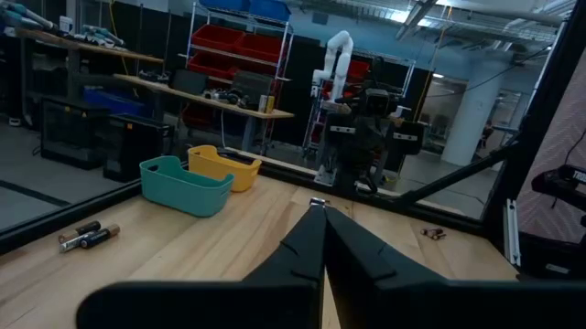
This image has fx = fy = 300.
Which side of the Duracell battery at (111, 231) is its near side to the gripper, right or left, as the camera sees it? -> right
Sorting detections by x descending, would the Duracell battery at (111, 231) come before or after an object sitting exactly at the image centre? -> after
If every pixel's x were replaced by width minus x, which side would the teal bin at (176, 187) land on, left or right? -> right
